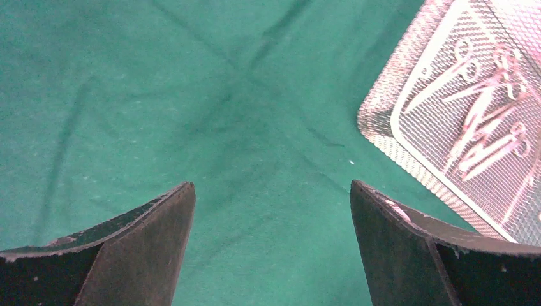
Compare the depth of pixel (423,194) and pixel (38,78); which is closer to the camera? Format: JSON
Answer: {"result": "pixel (38,78)"}
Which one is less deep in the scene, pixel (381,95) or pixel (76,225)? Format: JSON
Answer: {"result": "pixel (76,225)"}
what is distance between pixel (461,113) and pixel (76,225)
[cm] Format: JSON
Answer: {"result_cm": 45.5}
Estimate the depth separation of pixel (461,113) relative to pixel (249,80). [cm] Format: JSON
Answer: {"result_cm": 9.1}
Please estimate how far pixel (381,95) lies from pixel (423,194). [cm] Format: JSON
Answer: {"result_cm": 16.2}
